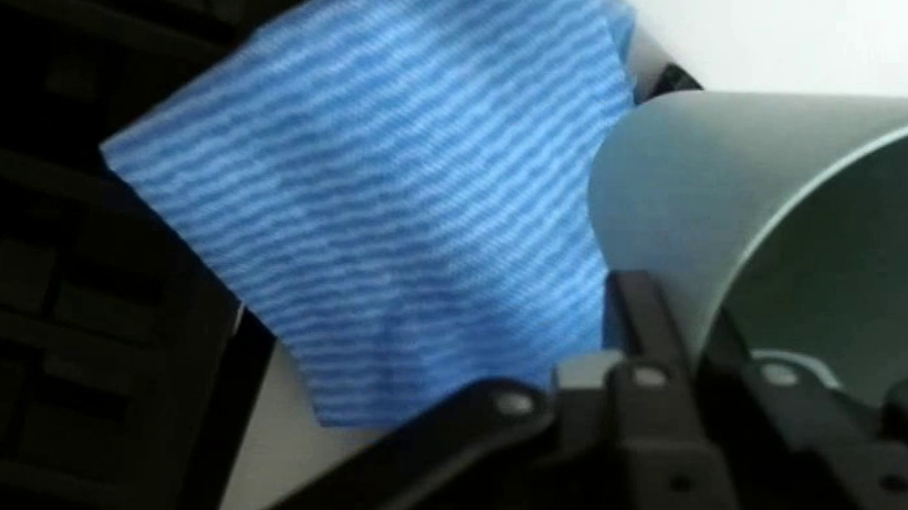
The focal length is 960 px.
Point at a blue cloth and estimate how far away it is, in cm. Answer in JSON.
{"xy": [360, 165], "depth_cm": 26.9}
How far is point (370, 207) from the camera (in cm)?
27.8
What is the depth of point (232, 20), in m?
0.313
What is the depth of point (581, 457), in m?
0.121
